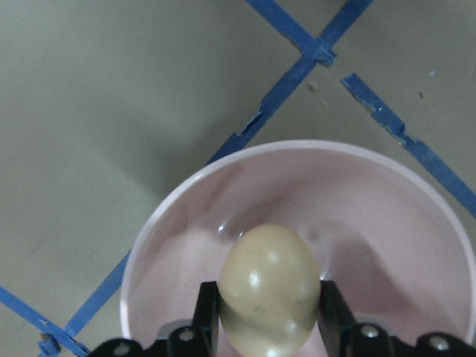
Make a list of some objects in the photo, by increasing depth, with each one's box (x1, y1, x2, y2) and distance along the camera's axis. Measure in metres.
pink bowl: [120, 141, 476, 347]; 0.191 m
blue tape: [208, 0, 372, 164]; 0.193 m
blue tape: [343, 74, 476, 218]; 0.201 m
blue tape: [65, 253, 129, 337]; 0.220 m
blue tape: [0, 286, 89, 357]; 0.221 m

